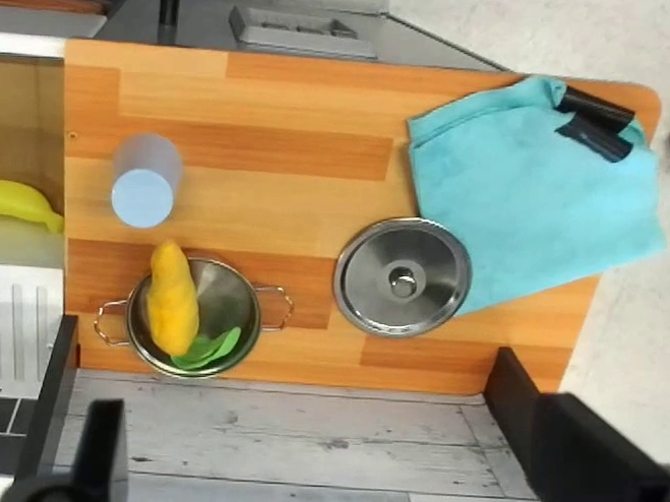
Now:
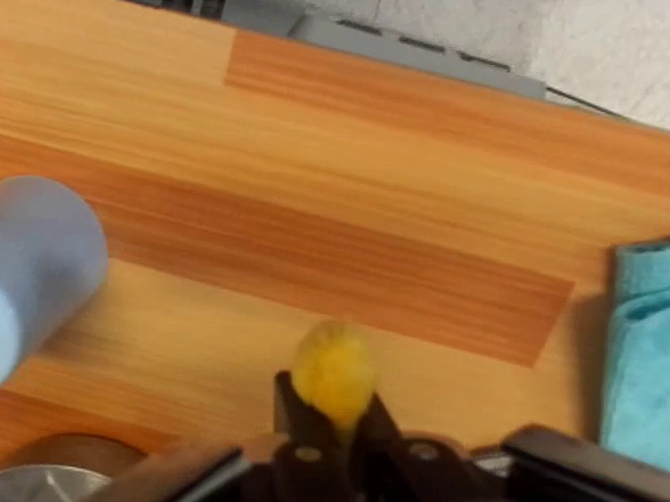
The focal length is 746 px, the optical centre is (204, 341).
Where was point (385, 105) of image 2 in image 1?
[297, 74]
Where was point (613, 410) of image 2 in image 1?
[420, 190]
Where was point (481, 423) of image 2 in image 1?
[365, 210]
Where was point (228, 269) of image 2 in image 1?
[238, 160]
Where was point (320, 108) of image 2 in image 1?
[269, 80]
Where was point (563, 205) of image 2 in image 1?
[380, 104]
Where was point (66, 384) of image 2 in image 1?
[167, 234]
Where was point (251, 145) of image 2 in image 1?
[241, 101]
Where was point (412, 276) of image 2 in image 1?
[322, 148]
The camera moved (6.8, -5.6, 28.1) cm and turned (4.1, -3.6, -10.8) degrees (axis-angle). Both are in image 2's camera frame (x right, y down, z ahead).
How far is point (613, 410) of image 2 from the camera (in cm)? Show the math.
In image 1: (420, 190)
Lens distortion: small
Corrected for the turn = (420, 190) rotated by (-4.1, 3.6, 10.8) degrees = (489, 290)
Shift in x = 489 - 613 = -124 px
Pixels from centre = 489 - 204 = 285 px
Depth = (focal length × move right - pixels from centre × move ahead) / shift = (746 × 6.8 - 285 × 28.1) / (-124) = (5072.8 - 8008.5) / (-124) = -2935.7 / (-124) = 23.7 cm
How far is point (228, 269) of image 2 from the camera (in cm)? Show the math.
In image 1: (238, 160)
Lens distortion: small
Corrected for the turn = (238, 160) rotated by (-4.1, 3.6, 10.8) degrees = (312, 228)
Shift in x = 312 - 228 = 84 px
Pixels from centre = 312 - 204 = 108 px
Depth = (focal length × move right - pixels from centre × move ahead) / shift = (746 × 6.8 - 108 × 28.1) / 84 = (5072.8 - 3034.8) / 84 = 2038 / 84 = 24.3 cm
